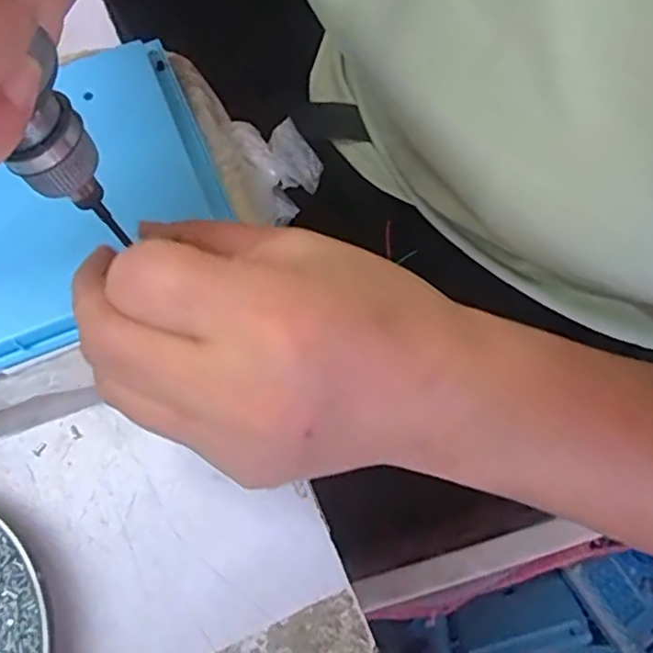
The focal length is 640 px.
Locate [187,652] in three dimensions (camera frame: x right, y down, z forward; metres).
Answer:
(-0.060, 0.138, 0.274)

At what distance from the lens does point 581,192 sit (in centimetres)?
22.3

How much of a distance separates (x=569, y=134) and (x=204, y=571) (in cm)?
22.3

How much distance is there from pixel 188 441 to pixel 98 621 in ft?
0.472

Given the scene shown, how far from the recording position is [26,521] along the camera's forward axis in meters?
0.280

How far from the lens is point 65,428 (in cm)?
29.3

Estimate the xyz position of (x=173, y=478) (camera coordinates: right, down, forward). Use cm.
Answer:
(-7.3, 7.1, 29.8)

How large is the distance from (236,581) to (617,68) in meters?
0.238

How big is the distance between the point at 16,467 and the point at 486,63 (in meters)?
0.257

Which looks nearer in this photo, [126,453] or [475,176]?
[475,176]

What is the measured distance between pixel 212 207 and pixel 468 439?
5.64 inches

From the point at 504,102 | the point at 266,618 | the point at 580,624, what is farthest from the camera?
the point at 580,624

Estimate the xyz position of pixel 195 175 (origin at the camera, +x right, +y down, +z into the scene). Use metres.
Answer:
(-0.059, -0.067, 0.279)

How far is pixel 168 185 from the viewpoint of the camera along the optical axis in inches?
10.95

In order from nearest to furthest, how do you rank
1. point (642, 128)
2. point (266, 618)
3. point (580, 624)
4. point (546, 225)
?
point (642, 128) → point (546, 225) → point (266, 618) → point (580, 624)

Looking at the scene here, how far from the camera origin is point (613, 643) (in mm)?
746

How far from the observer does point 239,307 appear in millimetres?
164

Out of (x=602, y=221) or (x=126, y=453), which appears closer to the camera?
(x=602, y=221)

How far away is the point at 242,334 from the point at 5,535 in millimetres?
179

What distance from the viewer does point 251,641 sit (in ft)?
0.911

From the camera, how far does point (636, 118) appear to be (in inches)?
7.54

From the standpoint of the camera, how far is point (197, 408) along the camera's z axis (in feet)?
0.553
